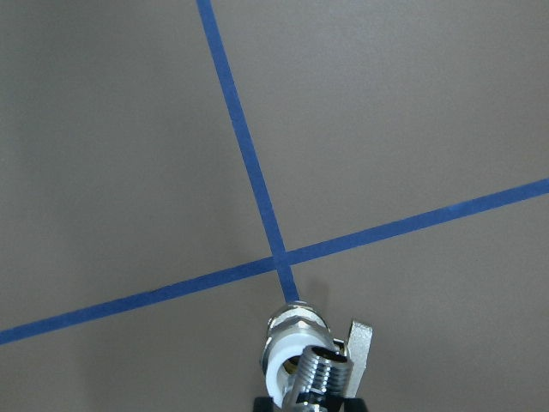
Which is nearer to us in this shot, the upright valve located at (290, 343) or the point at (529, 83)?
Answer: The upright valve located at (290, 343).
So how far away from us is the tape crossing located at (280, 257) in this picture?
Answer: It's roughly 0.284 m from the lens.
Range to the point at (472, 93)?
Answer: The depth is 0.277 m.
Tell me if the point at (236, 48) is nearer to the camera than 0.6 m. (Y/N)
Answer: Y
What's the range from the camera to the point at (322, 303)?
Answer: About 0.281 m.
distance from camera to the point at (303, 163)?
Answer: The point at (303, 163) sits about 0.284 m away.
